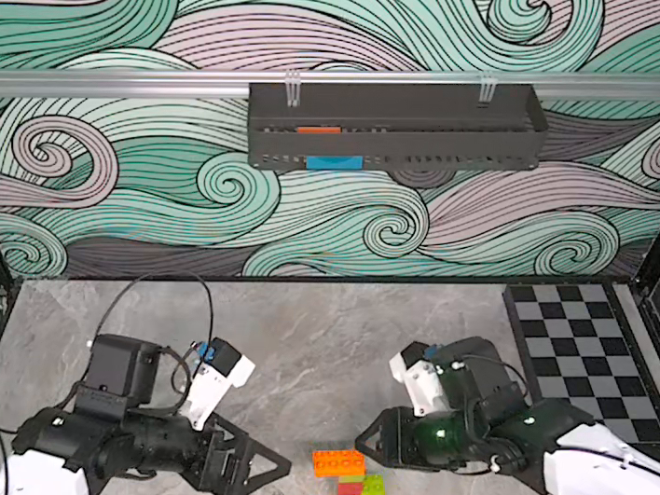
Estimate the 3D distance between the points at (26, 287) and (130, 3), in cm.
55.4
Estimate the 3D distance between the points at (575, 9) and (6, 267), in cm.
101.7
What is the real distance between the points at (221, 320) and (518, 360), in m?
0.505
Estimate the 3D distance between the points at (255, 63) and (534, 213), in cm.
54.5
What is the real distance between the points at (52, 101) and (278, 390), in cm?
55.5
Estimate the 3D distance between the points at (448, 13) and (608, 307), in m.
0.548
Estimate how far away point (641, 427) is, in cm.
98.9
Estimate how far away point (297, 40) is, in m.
0.939
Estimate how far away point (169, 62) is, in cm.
95.9
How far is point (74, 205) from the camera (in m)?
1.157
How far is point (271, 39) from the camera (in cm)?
93.8
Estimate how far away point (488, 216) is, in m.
1.184
